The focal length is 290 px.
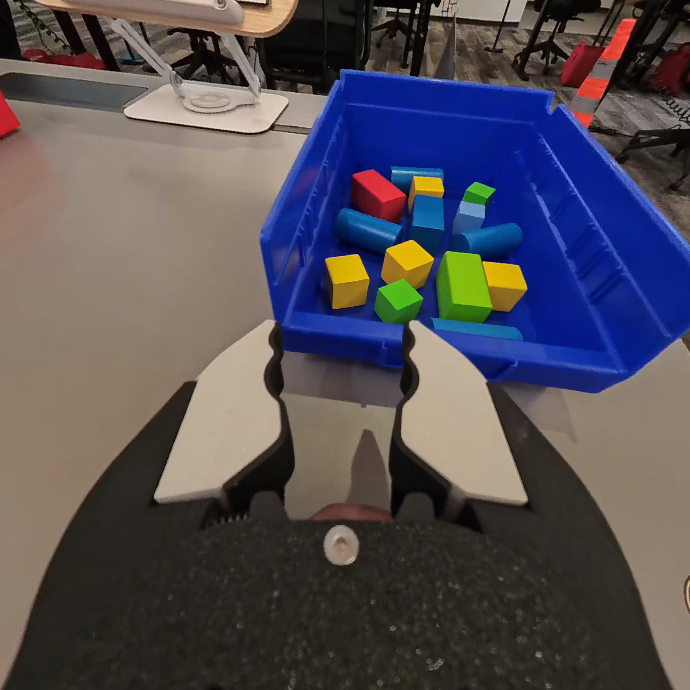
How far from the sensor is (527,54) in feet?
10.066

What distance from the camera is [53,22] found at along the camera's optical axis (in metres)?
2.673

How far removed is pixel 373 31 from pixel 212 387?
218.66 inches

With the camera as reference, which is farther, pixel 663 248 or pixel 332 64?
pixel 332 64

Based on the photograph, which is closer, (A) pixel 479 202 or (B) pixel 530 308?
(B) pixel 530 308

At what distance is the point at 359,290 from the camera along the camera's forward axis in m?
0.232

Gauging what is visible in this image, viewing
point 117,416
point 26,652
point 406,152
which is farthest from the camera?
point 406,152

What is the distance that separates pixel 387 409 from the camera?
0.199 meters

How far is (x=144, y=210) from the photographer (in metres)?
0.311

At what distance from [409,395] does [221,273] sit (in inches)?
9.08

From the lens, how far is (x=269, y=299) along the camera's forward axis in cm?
24.9

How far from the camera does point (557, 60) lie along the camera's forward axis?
11.668ft

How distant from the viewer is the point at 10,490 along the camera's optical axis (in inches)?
6.27

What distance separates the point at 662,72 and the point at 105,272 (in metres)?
4.990

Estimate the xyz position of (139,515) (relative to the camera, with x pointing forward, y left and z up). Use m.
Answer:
(0.057, 0.040, -0.033)

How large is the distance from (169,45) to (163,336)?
4602mm

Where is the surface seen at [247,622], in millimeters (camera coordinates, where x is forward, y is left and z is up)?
(41, 14, -39)
